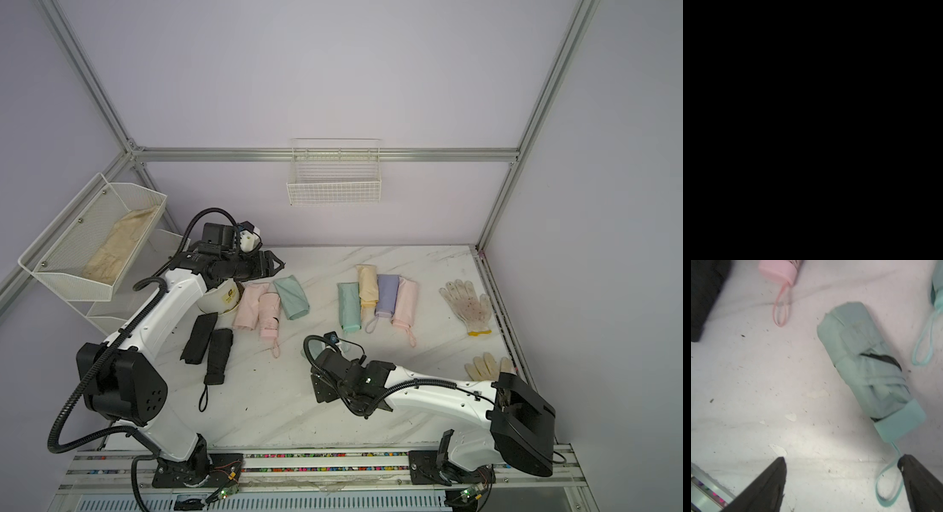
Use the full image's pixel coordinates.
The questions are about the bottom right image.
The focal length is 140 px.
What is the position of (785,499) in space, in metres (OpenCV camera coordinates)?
(-0.039, 0.140, 0.199)

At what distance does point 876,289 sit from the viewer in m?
0.197

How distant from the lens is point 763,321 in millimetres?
257

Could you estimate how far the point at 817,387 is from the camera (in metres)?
0.206

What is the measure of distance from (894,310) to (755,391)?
0.773 feet

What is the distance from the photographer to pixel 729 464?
23.6 centimetres

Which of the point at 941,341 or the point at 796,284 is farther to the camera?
the point at 796,284

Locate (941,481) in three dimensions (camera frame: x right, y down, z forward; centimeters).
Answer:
(14.1, 10.2, 13.8)

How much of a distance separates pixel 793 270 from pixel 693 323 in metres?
0.188

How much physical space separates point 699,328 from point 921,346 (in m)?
0.361

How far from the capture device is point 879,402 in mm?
148

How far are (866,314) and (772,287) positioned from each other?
0.590 ft

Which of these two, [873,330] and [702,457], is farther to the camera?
[702,457]

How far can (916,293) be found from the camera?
0.576 ft

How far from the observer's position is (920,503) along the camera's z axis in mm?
70

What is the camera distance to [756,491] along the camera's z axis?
0.074m

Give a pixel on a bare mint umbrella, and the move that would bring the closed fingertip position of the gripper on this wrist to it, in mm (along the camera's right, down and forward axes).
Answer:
[867,364], offset (38, -72, 57)

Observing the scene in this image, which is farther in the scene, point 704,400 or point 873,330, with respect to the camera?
point 704,400
